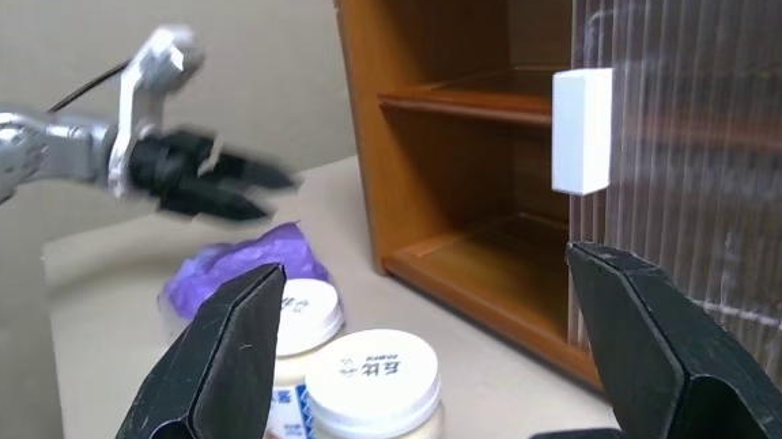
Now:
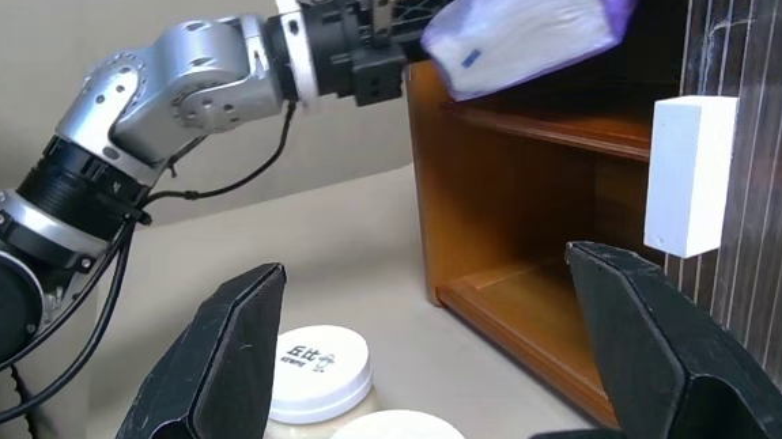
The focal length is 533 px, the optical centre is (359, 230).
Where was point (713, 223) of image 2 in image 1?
[601, 168]
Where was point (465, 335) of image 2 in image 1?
[410, 296]
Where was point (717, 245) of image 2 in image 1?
[606, 185]
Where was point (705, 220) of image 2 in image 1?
[594, 166]
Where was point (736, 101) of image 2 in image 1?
[611, 71]
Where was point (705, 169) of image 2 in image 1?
[592, 124]
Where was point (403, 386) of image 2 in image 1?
hidden
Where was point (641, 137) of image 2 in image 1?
[544, 106]
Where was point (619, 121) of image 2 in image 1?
[527, 96]
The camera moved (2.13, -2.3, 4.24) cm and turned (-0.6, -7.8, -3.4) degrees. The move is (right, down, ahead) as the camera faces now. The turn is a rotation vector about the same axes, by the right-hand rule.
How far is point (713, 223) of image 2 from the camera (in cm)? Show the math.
In image 1: (601, 168)
Lens distortion: small
With the camera's turn undone = (601, 168) rotated by (0.6, 7.8, 3.4) degrees = (699, 175)
Parallax in y = 175 - 223 = -48 px
Pixels from centre = 175 - 230 = -55 px
Depth = (focal length * move down - pixels from centre * move ahead) / parallax = (533 * (-2.3) - (-55) * 4.24) / (-48) = (-1225.9 - (-233.2)) / (-48) = -992.7 / (-48) = 20.7 cm
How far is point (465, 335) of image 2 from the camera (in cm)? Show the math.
In image 1: (410, 296)
Lens distortion: small
With the camera's turn undone = (410, 296) rotated by (0.6, 7.8, 3.4) degrees = (481, 297)
Parallax in y = 297 - 335 = -38 px
Pixels from centre = 297 - 230 = 67 px
Depth = (focal length * move down - pixels from centre * move ahead) / parallax = (533 * (-2.3) - 67 * 4.24) / (-38) = (-1225.9 - 284.08) / (-38) = -1509.98 / (-38) = 39.7 cm
